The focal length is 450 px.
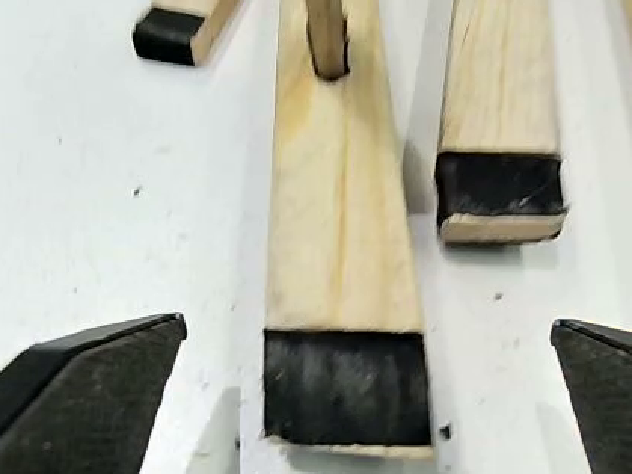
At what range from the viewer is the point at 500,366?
0.375ft

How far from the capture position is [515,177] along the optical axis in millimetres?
129

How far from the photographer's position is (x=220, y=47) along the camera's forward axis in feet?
0.644

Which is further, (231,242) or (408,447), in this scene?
(231,242)

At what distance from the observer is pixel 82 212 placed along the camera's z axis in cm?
15.3

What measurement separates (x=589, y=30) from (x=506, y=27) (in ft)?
0.221

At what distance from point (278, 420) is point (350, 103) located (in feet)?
0.310

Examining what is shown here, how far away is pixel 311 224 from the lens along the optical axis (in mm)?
123

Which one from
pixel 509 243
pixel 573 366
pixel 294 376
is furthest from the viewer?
pixel 509 243

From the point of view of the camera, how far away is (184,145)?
167 mm

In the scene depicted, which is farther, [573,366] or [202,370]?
[202,370]

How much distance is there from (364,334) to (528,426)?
1.94 inches

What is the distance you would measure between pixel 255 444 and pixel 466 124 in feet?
0.356

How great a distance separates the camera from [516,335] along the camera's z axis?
0.391ft

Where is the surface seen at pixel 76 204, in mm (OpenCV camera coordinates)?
(-72, -9, 155)

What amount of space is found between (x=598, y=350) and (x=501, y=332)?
49mm

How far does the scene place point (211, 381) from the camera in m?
0.119

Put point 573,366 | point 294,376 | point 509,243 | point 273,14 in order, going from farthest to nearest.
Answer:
1. point 273,14
2. point 509,243
3. point 294,376
4. point 573,366

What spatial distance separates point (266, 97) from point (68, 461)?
0.467ft

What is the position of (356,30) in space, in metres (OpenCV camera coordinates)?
(0.014, -0.067, 0.163)

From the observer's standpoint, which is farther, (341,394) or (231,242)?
(231,242)

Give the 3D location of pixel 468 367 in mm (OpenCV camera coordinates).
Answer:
(41, 35, 117)

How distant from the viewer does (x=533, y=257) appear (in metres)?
0.136
